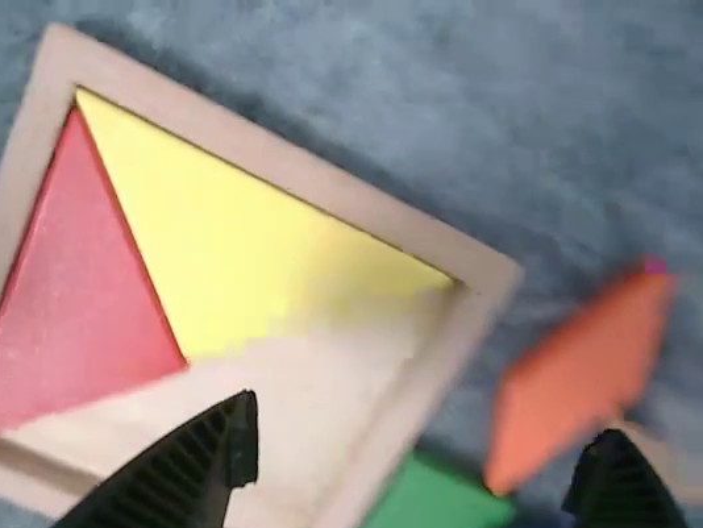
- How far off is the red triangle at pixel [65, 317] from whoever took this picture? Roughly is fine.
- roughly 15 cm
- How far does the orange parallelogram at pixel [577, 370] extend at its longest? Roughly is fine.
- roughly 6 cm
- Work out how far the yellow triangle at pixel [249, 264] is from the camera's viewpoint. Roughly is fine.
- roughly 15 cm
